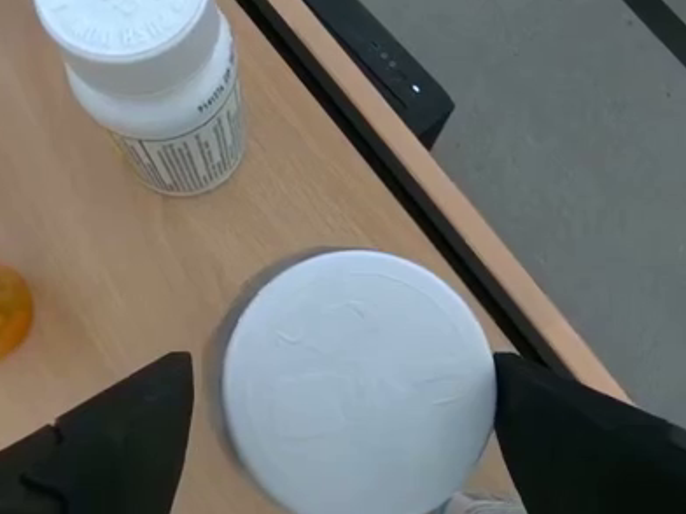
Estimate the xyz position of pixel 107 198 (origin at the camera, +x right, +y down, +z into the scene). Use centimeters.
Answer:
(-9.5, -2.4, 22.2)

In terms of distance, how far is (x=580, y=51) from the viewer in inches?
50.64

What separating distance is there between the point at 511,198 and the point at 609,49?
0.417m

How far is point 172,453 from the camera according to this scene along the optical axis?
8.9cm

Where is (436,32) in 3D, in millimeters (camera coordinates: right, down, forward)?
(198, -484, 1263)

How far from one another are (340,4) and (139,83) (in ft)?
1.894

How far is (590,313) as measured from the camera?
1.152 m

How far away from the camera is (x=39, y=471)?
0.191 feet

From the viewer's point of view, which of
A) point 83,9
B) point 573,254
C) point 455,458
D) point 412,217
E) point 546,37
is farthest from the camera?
point 546,37

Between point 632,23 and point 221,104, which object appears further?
point 632,23

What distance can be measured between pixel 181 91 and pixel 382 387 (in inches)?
3.99

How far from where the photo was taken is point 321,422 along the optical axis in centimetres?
9.4

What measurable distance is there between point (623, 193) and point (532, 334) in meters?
1.113

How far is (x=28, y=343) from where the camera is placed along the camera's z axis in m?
0.208

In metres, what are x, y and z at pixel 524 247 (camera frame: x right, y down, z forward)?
(0.358, -0.018, 1.170)

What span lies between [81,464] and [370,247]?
0.173 metres

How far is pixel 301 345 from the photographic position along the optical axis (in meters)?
0.097

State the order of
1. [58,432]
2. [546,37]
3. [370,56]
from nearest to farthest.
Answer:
[58,432] < [370,56] < [546,37]

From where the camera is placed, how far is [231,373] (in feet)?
0.313

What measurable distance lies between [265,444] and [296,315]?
0.022m

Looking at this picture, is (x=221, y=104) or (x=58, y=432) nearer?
(x=58, y=432)

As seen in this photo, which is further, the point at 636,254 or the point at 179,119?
the point at 636,254

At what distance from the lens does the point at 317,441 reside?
9.4cm
